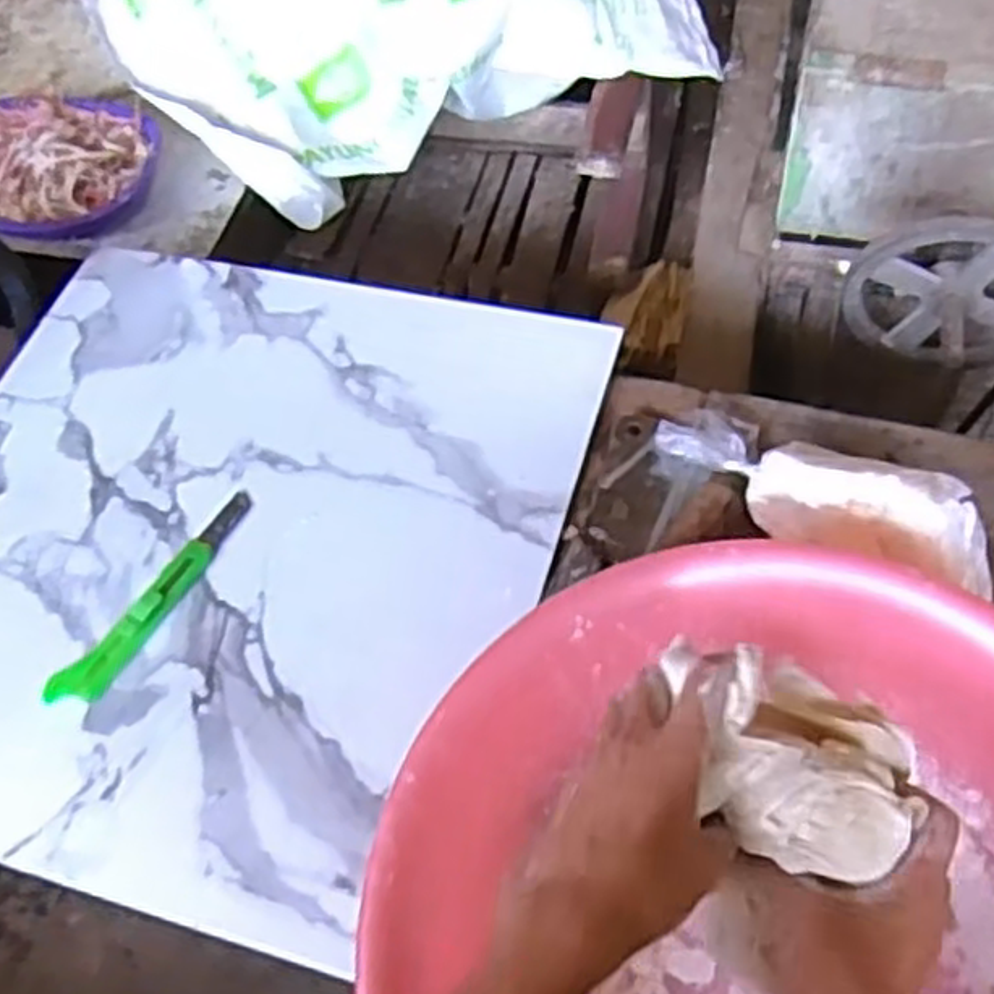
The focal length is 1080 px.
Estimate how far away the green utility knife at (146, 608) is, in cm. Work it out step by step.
Edges: (47, 704), (252, 500)
Actual size across the view ≈ 20.3 cm
Size in pixels = sqrt((252 - 47)^2 + (704 - 500)^2) = 289 px
Depth = focal length * actual size / size in pixels = 1080 * 20.3 / 289 = 75.9 cm
